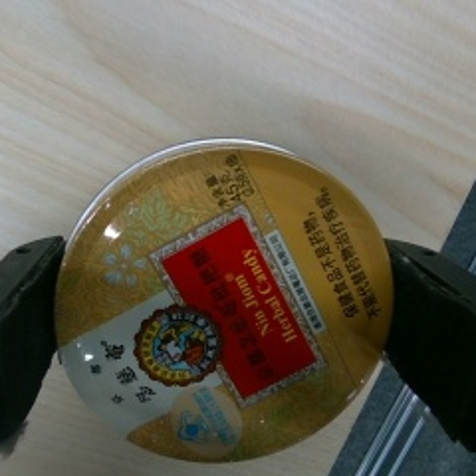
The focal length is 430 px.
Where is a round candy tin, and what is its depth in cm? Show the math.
Location: (225, 284)
Edge pixels: (56, 300), (391, 300)
Span in the image = 391 − 56 = 335 px
Physical span ≈ 6.0 cm
Distance = focal length × physical span / span in the image = 430 × 6.0 / 335 = 7.7 cm
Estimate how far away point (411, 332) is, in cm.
7.9
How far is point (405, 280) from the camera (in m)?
0.08
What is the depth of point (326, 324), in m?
0.08
